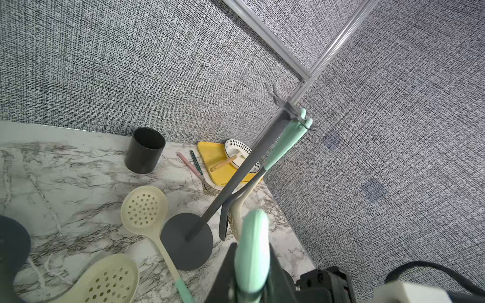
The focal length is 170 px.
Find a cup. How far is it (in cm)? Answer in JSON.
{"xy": [144, 158], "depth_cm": 44.5}
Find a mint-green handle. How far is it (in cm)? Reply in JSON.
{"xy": [293, 131], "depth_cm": 25.5}
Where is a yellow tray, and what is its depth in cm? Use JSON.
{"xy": [211, 150], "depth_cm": 72.2}
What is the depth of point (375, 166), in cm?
60.6
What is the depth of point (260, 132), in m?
0.93
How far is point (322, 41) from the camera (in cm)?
68.7
